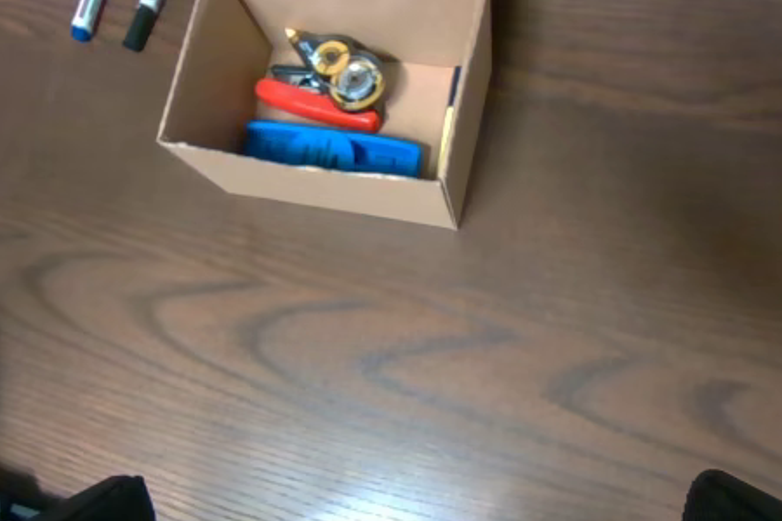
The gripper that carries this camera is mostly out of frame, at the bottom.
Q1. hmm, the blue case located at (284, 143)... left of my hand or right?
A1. My answer: left.

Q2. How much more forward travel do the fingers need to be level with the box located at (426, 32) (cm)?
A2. Roughly 38.3 centimeters ahead of the tips.

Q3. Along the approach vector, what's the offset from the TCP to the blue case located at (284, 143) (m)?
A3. About 0.372 meters along the axis.

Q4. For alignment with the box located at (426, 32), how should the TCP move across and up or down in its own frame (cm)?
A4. Shift 0.8 centimeters to the right and 8.5 centimeters up.

